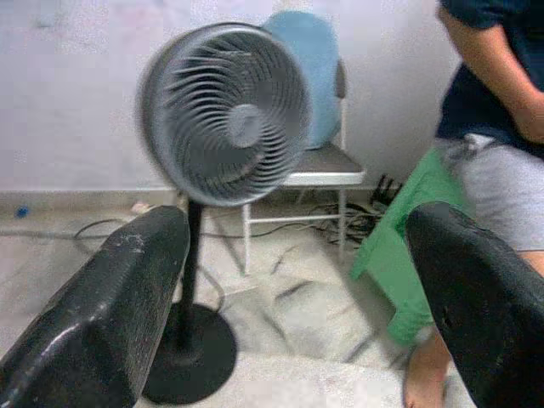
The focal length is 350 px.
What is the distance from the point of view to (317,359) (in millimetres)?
951

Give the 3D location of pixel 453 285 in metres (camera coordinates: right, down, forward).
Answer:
(0.040, 0.018, 0.076)

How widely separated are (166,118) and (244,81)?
0.121 meters

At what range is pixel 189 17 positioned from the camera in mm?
1052

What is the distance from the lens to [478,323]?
6.8 cm

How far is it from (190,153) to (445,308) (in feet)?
1.414

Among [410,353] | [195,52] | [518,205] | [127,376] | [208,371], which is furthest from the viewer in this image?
[410,353]

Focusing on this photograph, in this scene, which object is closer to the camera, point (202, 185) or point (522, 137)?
point (202, 185)

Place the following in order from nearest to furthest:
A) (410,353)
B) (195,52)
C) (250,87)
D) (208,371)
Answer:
(195,52) → (250,87) → (208,371) → (410,353)

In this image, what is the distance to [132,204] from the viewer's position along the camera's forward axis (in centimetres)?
129.4

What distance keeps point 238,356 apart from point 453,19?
3.137 feet

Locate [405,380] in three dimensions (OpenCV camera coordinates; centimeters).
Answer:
(36.7, 49.1, 96.0)

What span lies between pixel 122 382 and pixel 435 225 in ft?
0.257

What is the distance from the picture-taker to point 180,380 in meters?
0.818

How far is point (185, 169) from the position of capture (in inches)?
18.61

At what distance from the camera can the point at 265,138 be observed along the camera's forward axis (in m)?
0.528

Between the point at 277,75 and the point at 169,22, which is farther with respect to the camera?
the point at 169,22

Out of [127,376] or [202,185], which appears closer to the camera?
[127,376]

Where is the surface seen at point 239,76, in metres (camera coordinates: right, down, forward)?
(-0.047, -0.174, 0.470)

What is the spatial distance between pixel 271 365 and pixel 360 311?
1.227ft

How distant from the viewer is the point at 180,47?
0.415m

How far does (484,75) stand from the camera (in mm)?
747

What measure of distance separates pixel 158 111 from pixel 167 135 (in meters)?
0.032
